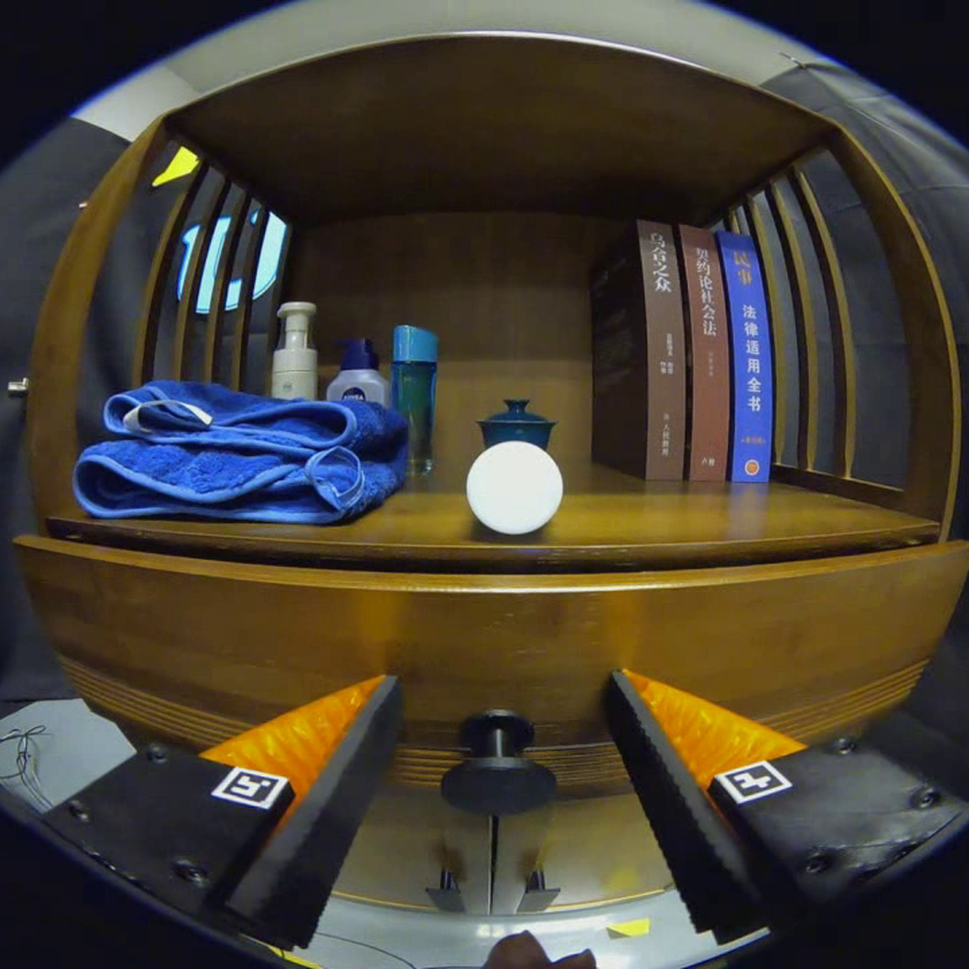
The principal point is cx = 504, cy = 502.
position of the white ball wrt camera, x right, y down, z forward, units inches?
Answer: (0.2, -0.5, 6.3)
